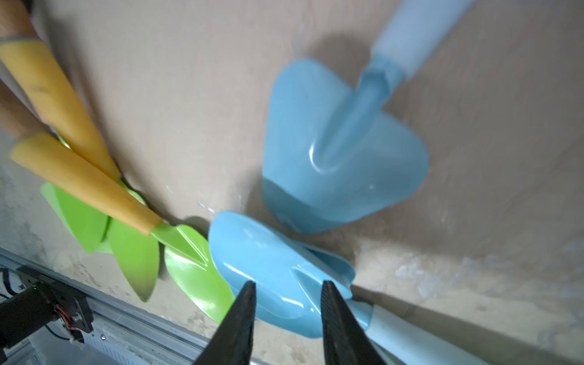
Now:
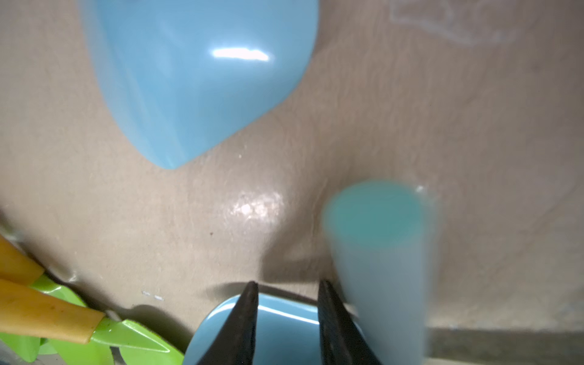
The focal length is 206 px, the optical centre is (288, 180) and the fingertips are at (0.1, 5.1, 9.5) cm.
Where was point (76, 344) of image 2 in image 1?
[139, 234]
